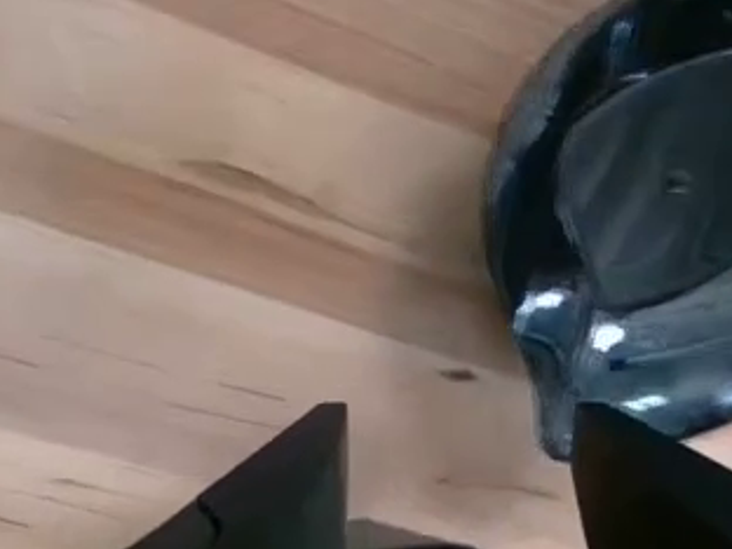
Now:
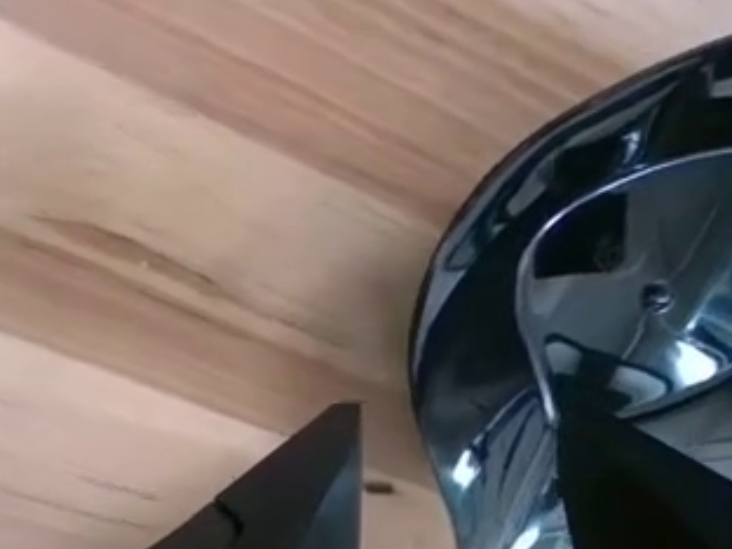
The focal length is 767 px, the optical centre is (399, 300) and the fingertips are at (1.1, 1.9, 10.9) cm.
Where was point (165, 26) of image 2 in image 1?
[272, 2]
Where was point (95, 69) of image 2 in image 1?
[223, 40]
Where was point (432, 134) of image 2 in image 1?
[484, 69]
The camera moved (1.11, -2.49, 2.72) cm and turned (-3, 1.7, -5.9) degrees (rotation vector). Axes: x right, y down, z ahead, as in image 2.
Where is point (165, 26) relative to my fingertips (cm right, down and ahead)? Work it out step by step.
Match in image 1: (272, 2)
Lens distortion: small
Corrected for the turn = (272, 2) rotated by (3, -1.7, 5.9) degrees = (280, -60)
Shift in x = 280 − 165 = 115 px
Pixels from centre = 280 − 399 = -119 px
Depth = (focal length × move right − pixels from centre × move ahead) / shift = (767 × 1.11 − (-119) × 2.72) / 115 = (851.37 − (-323.68)) / 115 = 1175.05 / 115 = 10.2 cm
Right of the camera = (x − centre x) × depth / focal length = (165 − 399) × 10.2 / 767 = -3.1 cm
Down from the camera = (y − centre y) × depth / focal length = (26 − 300) × 10.2 / 767 = -3.6 cm
From the fingertips = (right, down, depth) − fingertips = (-3.1, -3.6, 10.2) − (1.1, 1.9, 10.9) = (-4.2, -5.5, -0.7) cm
Would closing now pinch that exact spot? no
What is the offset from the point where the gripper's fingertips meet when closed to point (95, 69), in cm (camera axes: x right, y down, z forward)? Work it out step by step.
Match in image 1: (223, 40)
Lens distortion: small
Corrected for the turn = (223, 40) rotated by (3, -1.7, 5.9) degrees = (226, -26)
Shift in x = 226 − 95 = 131 px
Pixels from centre = 226 − 399 = -173 px
Depth = (focal length × move right − pixels from centre × move ahead) / shift = (767 × 1.11 − (-173) × 2.72) / 131 = (851.37 − (-470.56)) / 131 = 1321.93 / 131 = 10.1 cm
Right of the camera = (x − centre x) × depth / focal length = (95 − 399) × 10.1 / 767 = -4.0 cm
Down from the camera = (y − centre y) × depth / focal length = (69 − 300) × 10.1 / 767 = -3.0 cm
From the fingertips = (right, down, depth) − fingertips = (-4.0, -3.0, 10.1) − (1.1, 1.9, 10.9) = (-5.1, -4.9, -0.8) cm
Would closing now pinch that exact spot? no
